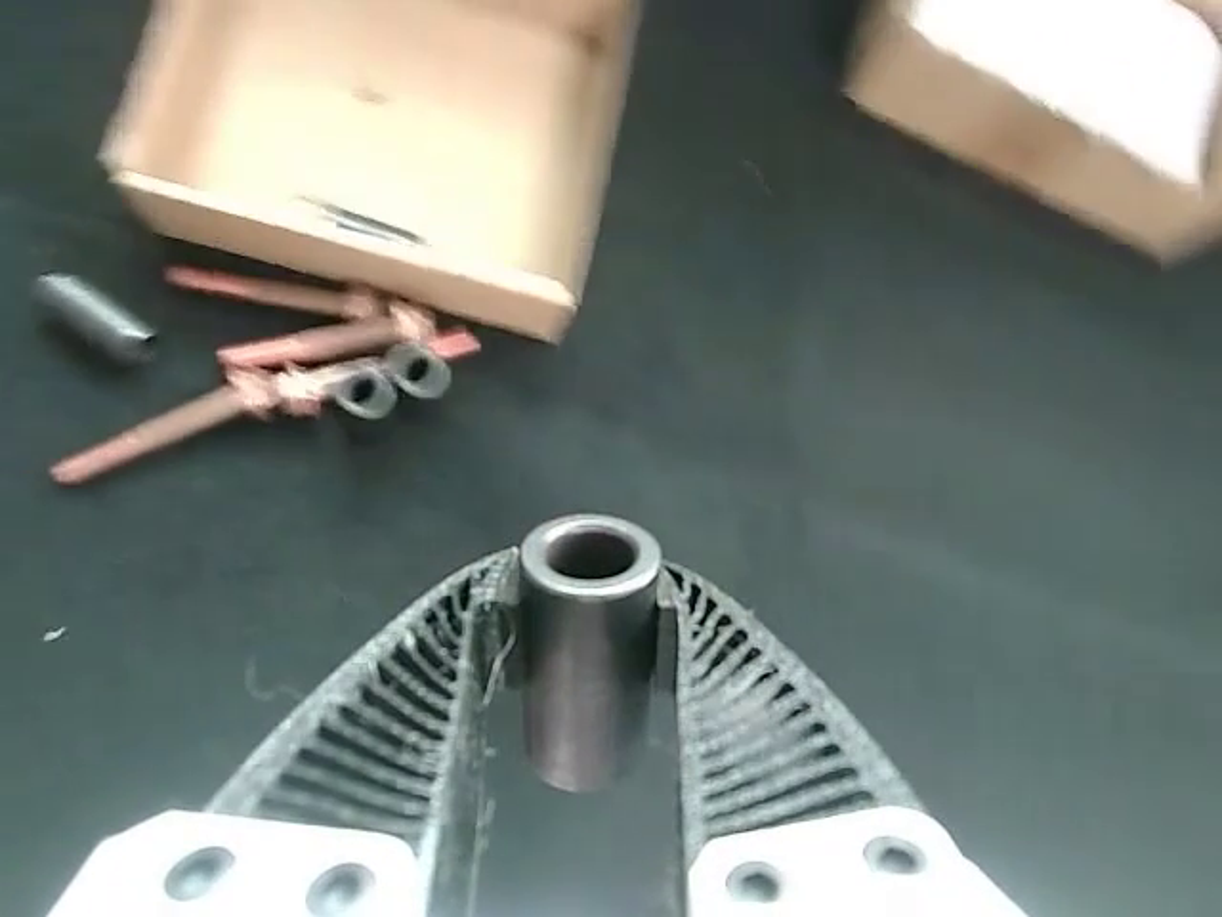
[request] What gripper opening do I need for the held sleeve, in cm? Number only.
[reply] 1.9
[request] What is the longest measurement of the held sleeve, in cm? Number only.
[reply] 4.2
